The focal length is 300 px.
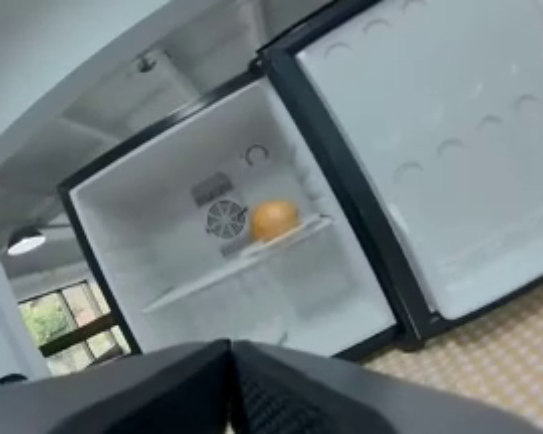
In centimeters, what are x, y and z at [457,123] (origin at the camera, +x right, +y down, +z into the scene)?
(23.0, -10.9, 33.7)

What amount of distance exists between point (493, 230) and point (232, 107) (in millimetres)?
405

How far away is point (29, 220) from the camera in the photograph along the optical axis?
4.01 m

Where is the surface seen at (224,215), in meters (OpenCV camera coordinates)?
(-0.101, -0.001, 0.646)

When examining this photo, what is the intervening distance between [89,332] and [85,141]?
3.44m

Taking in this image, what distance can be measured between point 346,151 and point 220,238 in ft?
1.21

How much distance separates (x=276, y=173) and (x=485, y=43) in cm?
43.9

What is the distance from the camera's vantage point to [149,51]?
2.66m

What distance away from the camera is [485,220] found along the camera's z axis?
0.35m

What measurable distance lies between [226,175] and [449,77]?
0.46 meters

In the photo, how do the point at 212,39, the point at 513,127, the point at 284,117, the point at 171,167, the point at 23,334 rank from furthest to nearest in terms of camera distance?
the point at 212,39
the point at 23,334
the point at 171,167
the point at 284,117
the point at 513,127

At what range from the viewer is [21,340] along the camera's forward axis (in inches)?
46.62

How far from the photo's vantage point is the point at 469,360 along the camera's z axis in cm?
35.8

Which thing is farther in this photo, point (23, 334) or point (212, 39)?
point (212, 39)

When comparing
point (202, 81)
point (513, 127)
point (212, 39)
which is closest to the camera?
point (513, 127)

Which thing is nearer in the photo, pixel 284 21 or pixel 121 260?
pixel 121 260

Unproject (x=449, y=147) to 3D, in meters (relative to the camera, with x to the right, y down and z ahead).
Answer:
(0.219, -0.081, 0.344)

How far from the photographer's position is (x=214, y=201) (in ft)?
2.12

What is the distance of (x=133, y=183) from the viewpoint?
0.53 m

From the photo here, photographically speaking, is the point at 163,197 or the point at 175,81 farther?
the point at 175,81

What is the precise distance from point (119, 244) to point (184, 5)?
4.382ft

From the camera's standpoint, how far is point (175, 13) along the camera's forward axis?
127.7cm

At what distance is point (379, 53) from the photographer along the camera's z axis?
34.4 centimetres
